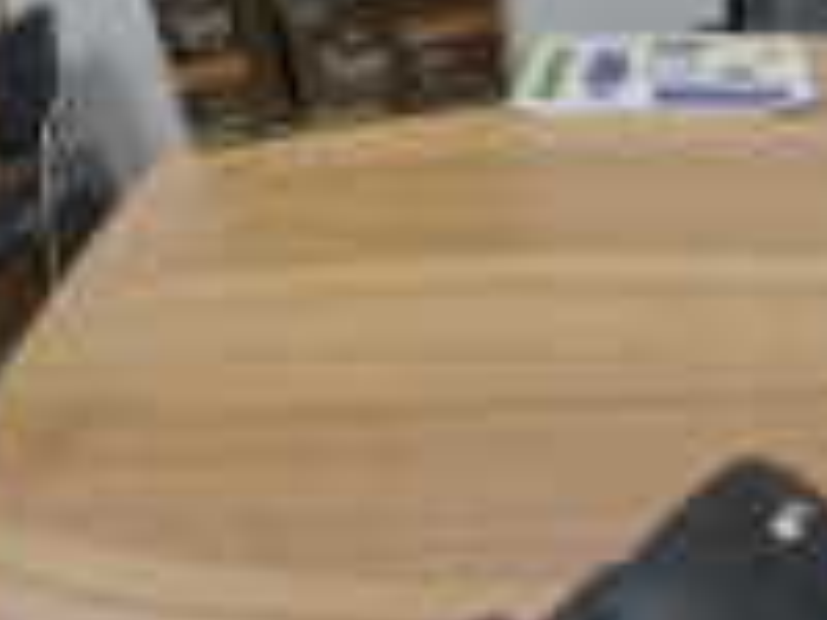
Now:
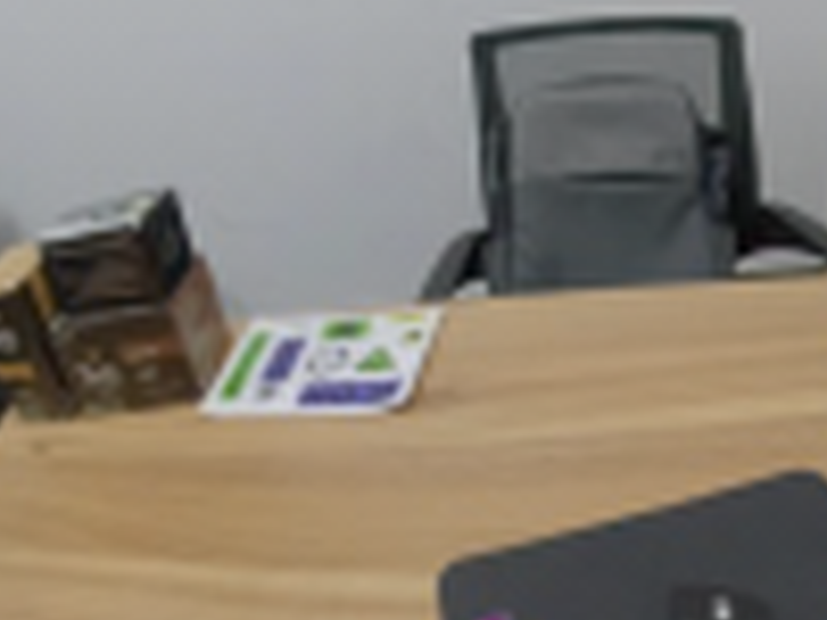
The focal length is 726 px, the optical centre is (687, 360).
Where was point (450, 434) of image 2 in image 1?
out of view
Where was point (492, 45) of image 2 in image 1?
out of view
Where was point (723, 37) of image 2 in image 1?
out of view
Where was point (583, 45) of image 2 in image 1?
out of view
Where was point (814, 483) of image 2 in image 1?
out of view
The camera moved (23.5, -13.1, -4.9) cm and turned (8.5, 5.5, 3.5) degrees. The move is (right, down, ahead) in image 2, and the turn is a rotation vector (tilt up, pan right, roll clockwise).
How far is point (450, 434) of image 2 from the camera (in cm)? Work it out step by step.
In image 1: out of view, so can't triangulate
Depth by eye ~ 49.8 cm
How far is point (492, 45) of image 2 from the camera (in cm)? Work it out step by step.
In image 1: out of view, so can't triangulate
Depth by eye ~ 99.9 cm
